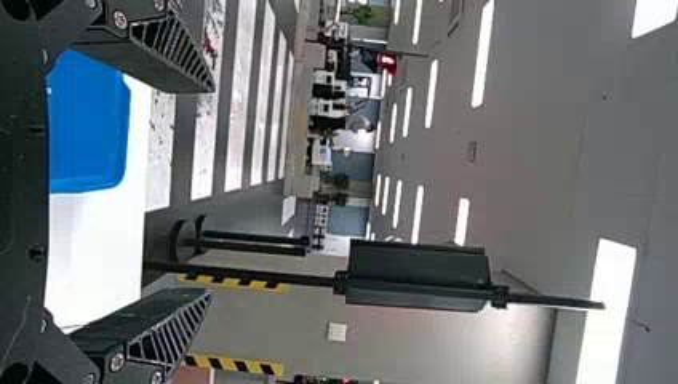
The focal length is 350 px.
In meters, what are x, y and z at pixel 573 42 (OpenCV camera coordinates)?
(1.743, -1.107, 2.554)

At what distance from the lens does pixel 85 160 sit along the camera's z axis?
38.3 cm

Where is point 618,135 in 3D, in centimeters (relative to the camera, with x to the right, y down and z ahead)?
(165.7, -33.0, 203.7)

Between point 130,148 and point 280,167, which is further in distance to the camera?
point 280,167

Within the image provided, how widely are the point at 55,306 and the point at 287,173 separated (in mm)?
6414

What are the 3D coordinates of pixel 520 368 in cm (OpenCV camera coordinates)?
(128.4, 126.6, 243.1)

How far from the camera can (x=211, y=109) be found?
2.763 metres

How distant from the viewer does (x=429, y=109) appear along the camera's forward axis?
21.732 feet

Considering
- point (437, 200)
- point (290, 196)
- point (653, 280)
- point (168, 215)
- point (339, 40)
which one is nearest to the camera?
point (653, 280)

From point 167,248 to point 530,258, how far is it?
2.749 meters

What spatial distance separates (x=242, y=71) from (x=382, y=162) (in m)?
7.851

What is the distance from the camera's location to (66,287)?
432mm

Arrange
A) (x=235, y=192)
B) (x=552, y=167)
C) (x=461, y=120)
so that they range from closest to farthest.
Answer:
(x=552, y=167) < (x=235, y=192) < (x=461, y=120)

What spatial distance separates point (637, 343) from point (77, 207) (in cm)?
239.8

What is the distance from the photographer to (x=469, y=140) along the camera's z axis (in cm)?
446.8

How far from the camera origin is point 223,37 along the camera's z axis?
2.792m

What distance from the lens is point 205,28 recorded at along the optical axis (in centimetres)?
245.8

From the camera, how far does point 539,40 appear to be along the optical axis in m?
3.024

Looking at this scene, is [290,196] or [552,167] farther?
[290,196]

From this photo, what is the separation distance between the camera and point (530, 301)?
64.61 inches

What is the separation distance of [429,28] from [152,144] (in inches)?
264.78

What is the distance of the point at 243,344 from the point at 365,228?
9.445 metres

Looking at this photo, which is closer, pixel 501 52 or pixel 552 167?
pixel 552 167
